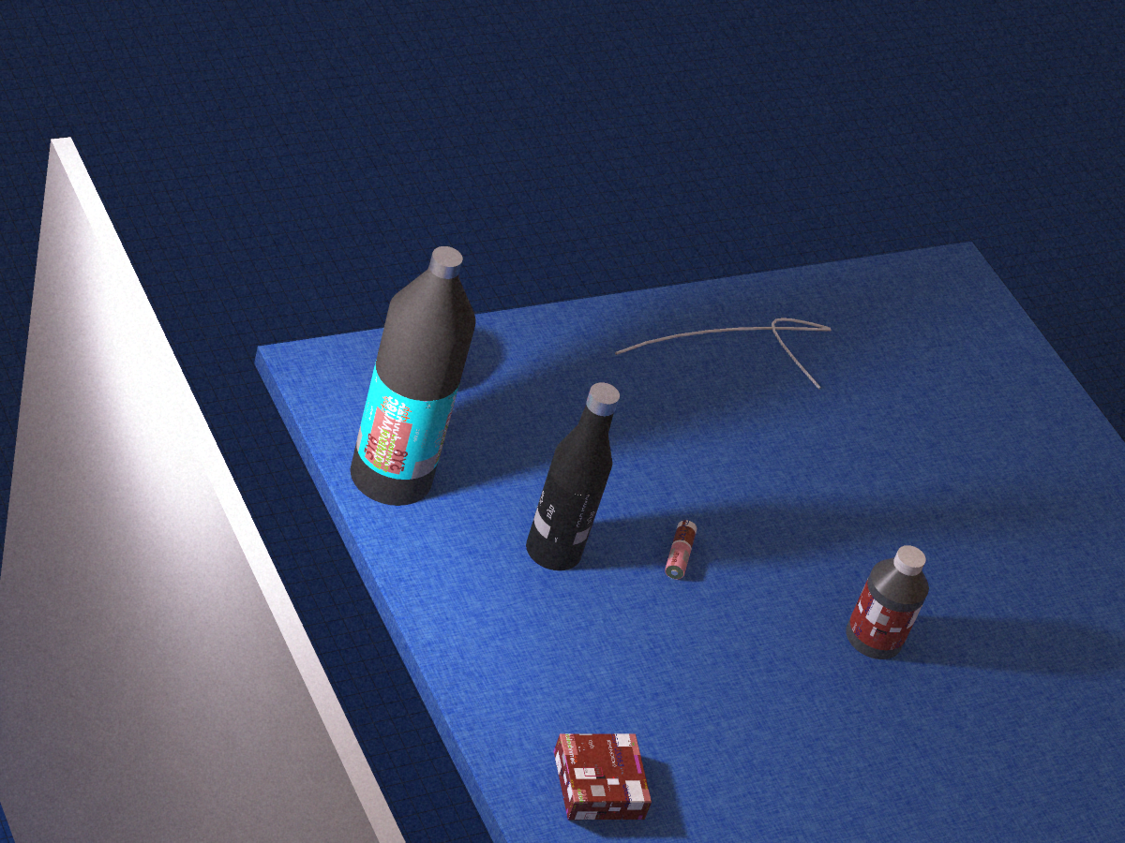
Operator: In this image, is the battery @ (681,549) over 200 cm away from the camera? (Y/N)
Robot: Y
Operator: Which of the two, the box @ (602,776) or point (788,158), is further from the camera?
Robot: point (788,158)
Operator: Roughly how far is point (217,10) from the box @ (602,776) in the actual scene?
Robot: 219 cm
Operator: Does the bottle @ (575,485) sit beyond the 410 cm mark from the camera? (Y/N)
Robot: N
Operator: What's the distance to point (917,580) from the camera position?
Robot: 271 cm
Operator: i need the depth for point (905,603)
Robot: 271 cm
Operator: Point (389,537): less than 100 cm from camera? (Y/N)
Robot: N
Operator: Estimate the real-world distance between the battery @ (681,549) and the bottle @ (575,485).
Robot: 18 cm
